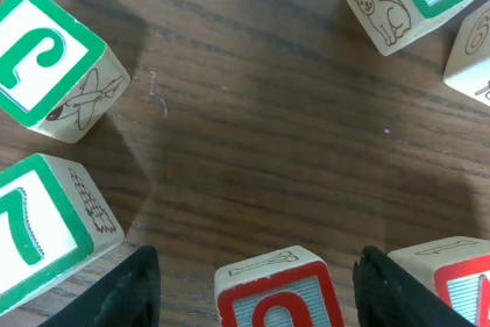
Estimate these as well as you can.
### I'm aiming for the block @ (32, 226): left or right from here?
left

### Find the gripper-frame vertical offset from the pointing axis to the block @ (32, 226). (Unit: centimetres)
up 1 cm

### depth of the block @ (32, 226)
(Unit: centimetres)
9 cm

